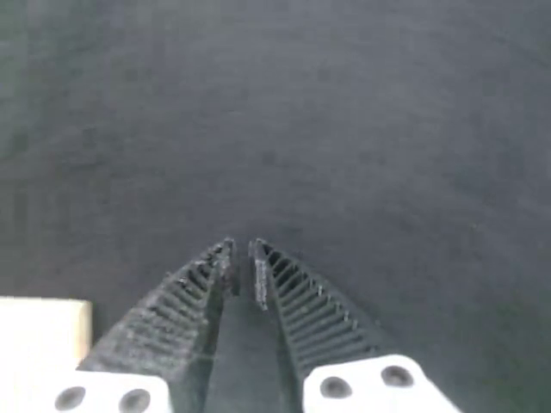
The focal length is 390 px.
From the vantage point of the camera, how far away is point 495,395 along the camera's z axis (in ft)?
0.44

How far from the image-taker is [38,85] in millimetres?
130

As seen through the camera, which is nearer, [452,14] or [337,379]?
[337,379]

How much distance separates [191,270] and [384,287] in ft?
0.22

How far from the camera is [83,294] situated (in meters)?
0.13

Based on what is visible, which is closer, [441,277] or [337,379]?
[337,379]

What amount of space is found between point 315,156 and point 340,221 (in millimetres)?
24

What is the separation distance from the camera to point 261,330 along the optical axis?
0.439ft

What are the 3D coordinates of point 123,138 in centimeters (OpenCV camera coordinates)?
(-4.9, -2.1, 13.1)

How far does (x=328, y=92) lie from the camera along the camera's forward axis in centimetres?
12.9

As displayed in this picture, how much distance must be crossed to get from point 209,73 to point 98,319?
0.09 meters

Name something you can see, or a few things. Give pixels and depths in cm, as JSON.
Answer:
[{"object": "tray", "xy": [43, 330], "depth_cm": 12.9}]

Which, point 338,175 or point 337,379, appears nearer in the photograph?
point 337,379

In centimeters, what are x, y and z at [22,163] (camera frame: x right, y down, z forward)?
(-8.3, -1.2, 13.1)

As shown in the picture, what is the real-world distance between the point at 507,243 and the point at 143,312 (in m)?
0.12

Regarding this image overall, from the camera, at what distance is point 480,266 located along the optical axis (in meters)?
0.13

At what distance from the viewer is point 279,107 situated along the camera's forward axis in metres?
0.13

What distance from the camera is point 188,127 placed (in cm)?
13.0
